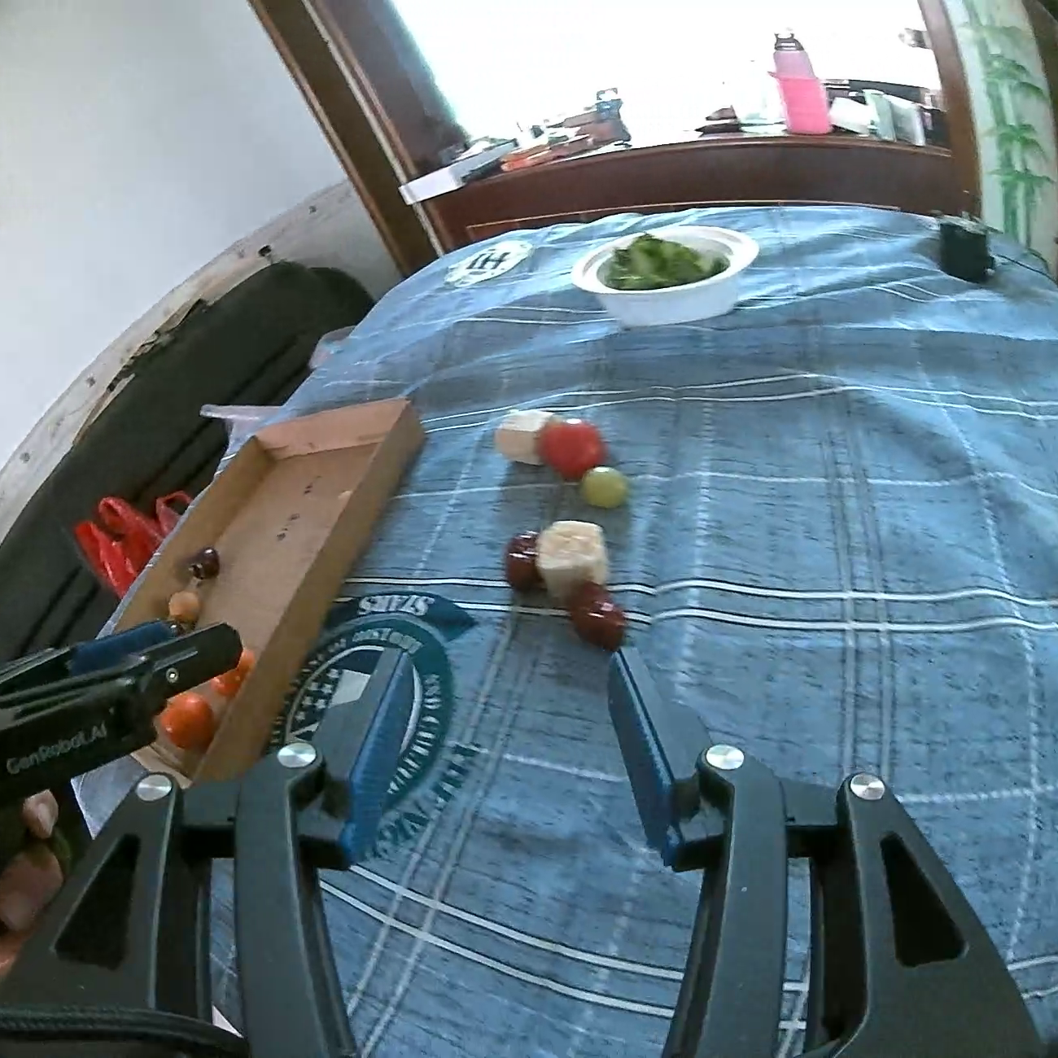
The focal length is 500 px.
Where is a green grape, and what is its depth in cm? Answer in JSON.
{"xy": [605, 487], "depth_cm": 24.8}
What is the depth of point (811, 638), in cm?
16.7
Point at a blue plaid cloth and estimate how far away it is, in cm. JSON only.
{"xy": [886, 538], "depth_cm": 17.7}
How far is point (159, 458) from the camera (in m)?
0.987
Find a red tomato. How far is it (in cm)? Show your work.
Position in the image: (570, 446)
Edges: (546, 463), (597, 428)
Size in the image = √((597 - 546)² + (463 - 428)²) = 62 px
Actual size ≈ 3.4 cm
Depth = focal length · actual size / size in the image = 500 · 3.4 / 62 = 27.4 cm
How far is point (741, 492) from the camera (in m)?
0.227
